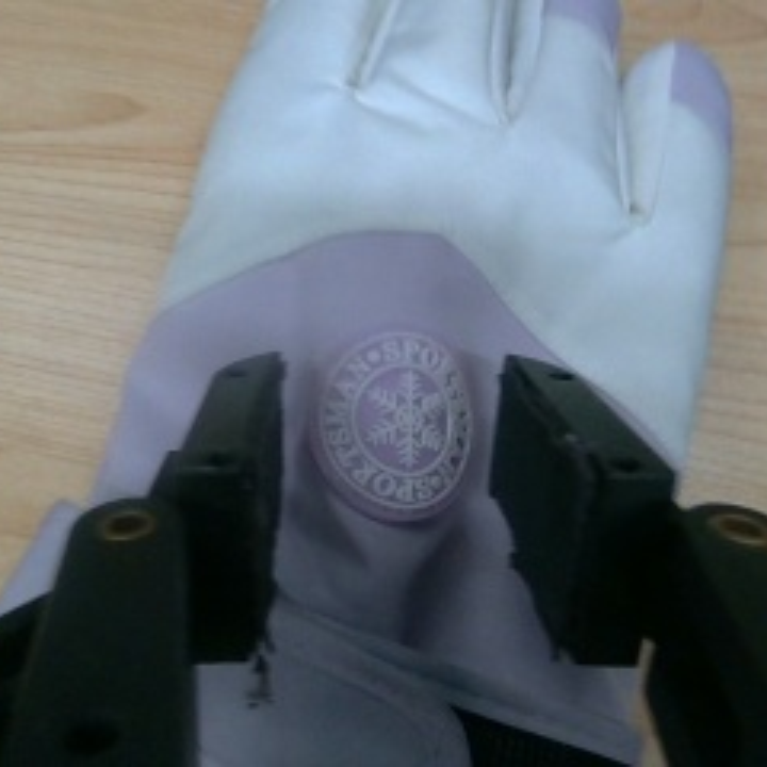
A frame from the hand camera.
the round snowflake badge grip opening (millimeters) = 22
